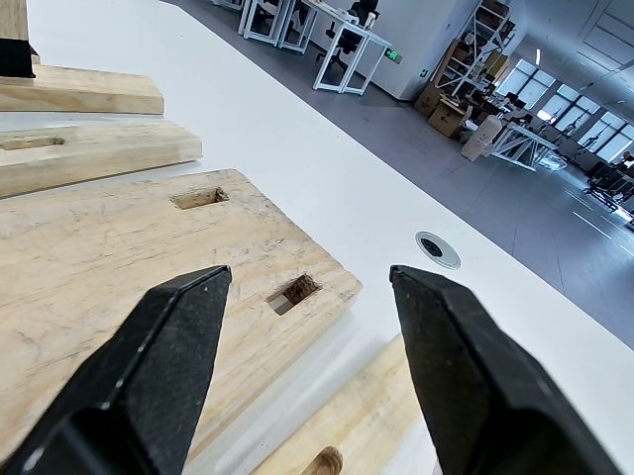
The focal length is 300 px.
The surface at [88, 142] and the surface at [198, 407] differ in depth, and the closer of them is the surface at [198, 407].
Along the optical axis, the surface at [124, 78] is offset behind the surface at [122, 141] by 6.0 centimeters.
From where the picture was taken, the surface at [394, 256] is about 29.6 centimeters away.
